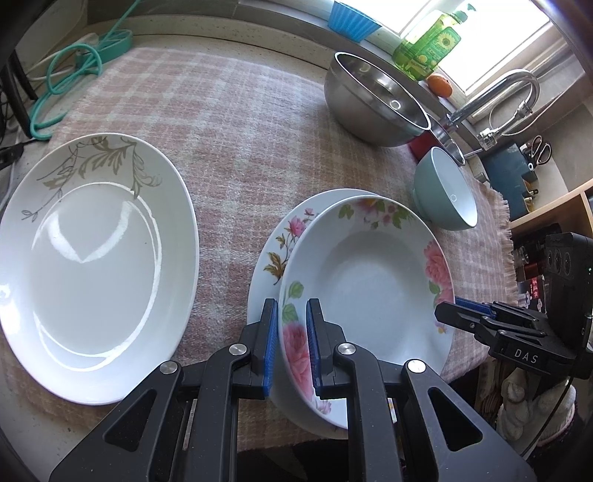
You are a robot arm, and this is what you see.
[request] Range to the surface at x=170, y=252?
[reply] 12.9 cm
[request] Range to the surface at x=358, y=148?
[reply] 24.7 cm
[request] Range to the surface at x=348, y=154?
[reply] 23.7 cm
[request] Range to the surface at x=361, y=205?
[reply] 16.2 cm
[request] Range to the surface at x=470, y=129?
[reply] 47.9 cm
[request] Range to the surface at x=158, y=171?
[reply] 12.8 cm
